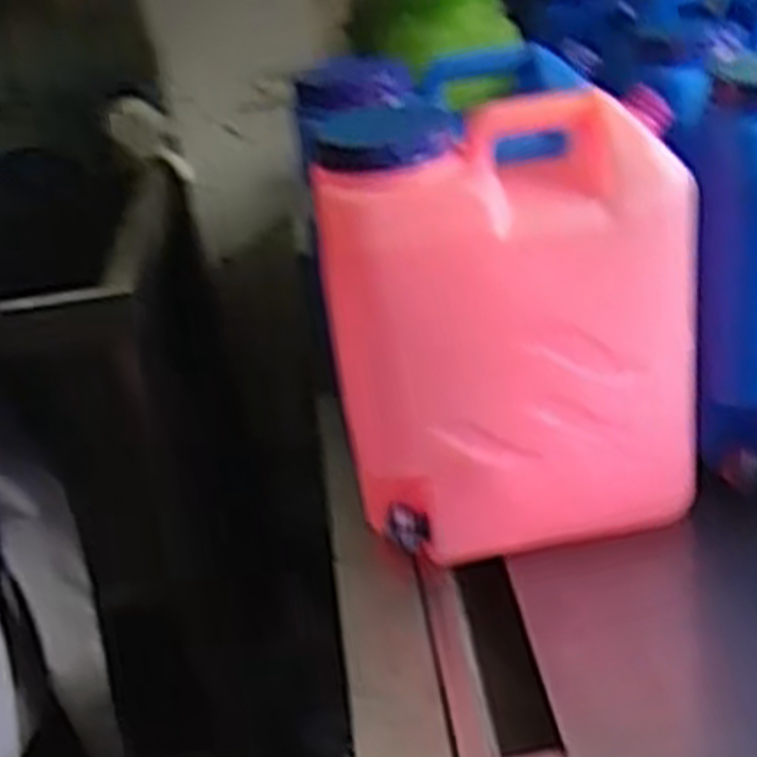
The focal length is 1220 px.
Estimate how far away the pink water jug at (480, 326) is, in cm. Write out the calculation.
Endpoints: (504, 99), (504, 555)
True size ≈ 41.8 cm
Apparent size = 555 - 99 = 456 px
Depth = focal length * true size / apparent size = 1220 * 41.8 / 456 = 111.8 cm
